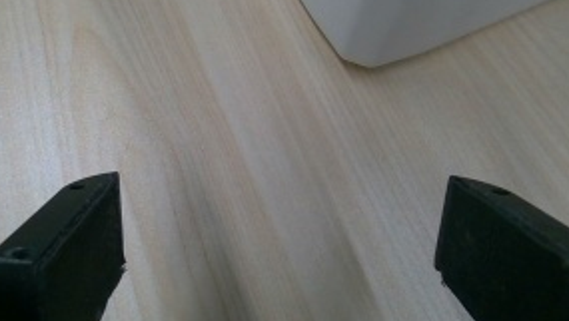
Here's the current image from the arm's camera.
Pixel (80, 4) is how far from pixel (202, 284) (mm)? around 112mm
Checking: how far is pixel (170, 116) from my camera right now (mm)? around 144mm
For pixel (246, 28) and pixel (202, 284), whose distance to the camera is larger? pixel (246, 28)
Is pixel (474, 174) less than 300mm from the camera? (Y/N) Y
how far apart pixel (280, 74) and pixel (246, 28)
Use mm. around 22mm
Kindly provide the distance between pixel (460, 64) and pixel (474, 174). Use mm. around 41mm
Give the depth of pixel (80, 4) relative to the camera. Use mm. around 156mm
